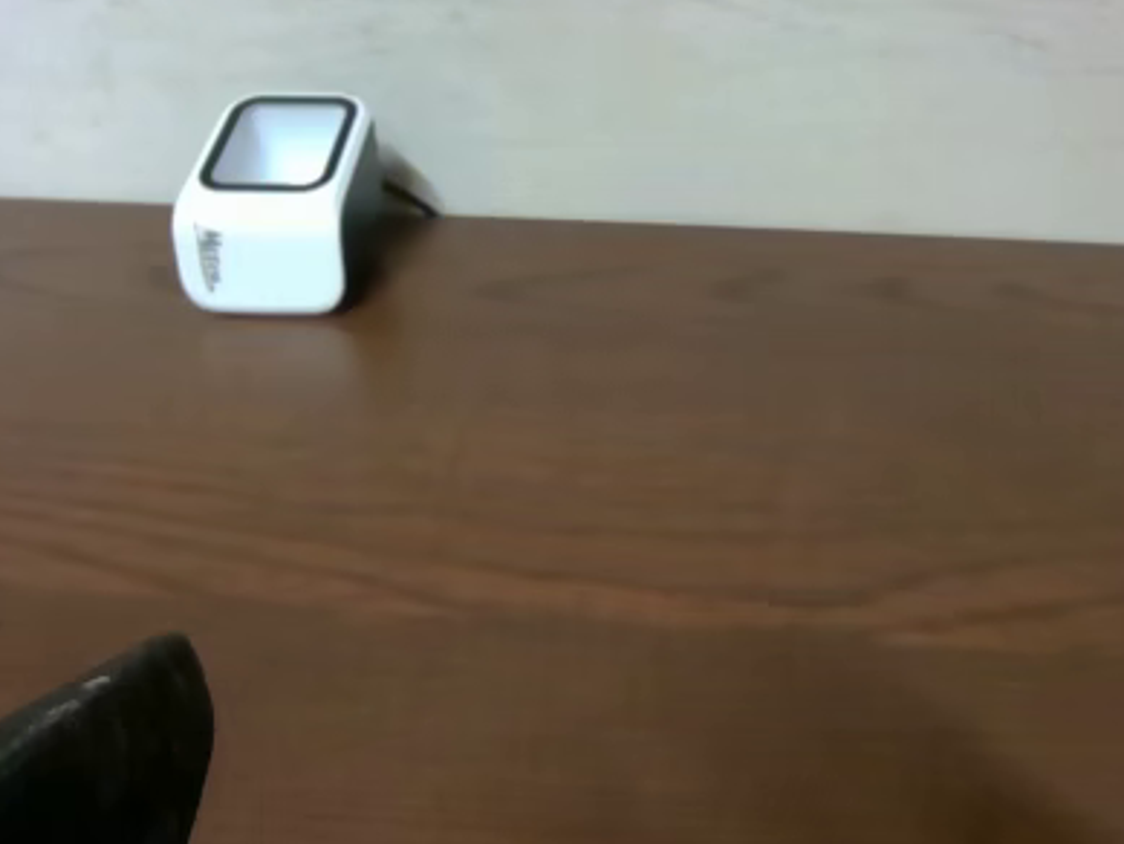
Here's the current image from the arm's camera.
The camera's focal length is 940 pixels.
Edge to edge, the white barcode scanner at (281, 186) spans 10.5 centimeters.
